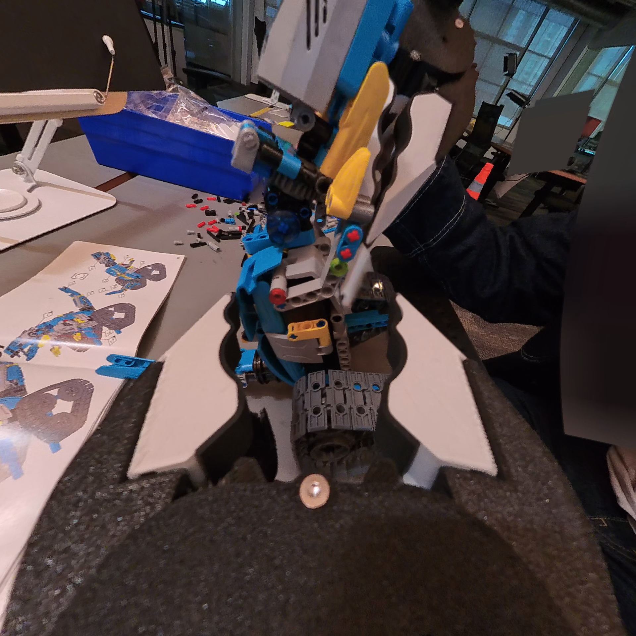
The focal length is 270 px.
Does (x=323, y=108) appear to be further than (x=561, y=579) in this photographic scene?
Yes

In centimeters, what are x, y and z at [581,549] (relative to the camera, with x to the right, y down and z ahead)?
(4.7, 4.1, 4.7)

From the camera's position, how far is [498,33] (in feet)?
15.972

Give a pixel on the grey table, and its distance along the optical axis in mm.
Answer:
[155, 213], 417 mm

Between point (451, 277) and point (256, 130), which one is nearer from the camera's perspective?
point (256, 130)

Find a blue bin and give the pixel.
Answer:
[165,151]

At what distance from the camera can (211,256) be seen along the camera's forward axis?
374mm

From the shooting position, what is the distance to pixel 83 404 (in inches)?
7.74

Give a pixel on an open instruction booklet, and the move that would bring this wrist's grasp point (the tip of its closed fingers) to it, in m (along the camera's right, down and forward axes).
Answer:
[86,309], offset (-0.223, 0.007, 0.105)

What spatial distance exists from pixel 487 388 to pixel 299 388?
0.369 feet

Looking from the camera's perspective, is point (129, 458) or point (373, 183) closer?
point (129, 458)

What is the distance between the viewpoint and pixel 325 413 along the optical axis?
0.496ft

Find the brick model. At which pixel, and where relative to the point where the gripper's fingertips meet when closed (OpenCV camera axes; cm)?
(303, 309), offset (-0.8, 1.0, -1.2)

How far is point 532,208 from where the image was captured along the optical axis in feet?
9.596

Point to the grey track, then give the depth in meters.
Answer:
(337, 402), 0.155 meters

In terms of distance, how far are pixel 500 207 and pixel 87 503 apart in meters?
5.063

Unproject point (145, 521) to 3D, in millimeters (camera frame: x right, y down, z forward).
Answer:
(-31, 36, 47)

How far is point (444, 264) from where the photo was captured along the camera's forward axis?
1.186ft

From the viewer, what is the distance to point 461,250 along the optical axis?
1.136 ft

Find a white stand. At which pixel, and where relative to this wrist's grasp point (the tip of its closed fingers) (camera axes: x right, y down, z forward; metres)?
[52, 203], offset (-0.368, -0.144, 0.217)

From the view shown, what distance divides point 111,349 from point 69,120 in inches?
76.74

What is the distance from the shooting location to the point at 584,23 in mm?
4575

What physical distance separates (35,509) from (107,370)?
9.2 cm
